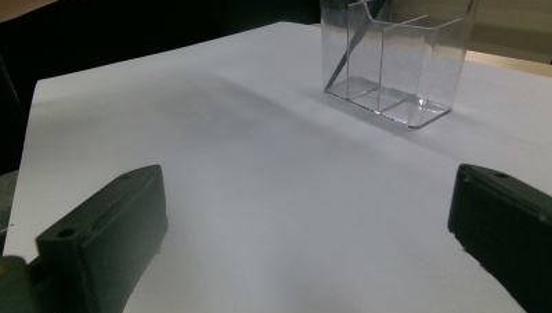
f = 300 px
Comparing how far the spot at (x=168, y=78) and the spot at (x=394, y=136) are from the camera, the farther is the spot at (x=168, y=78).
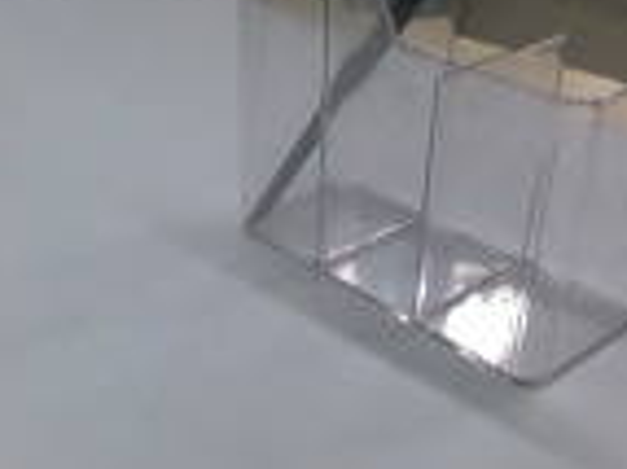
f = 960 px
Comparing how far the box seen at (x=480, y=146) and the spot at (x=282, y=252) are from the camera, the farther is the spot at (x=282, y=252).
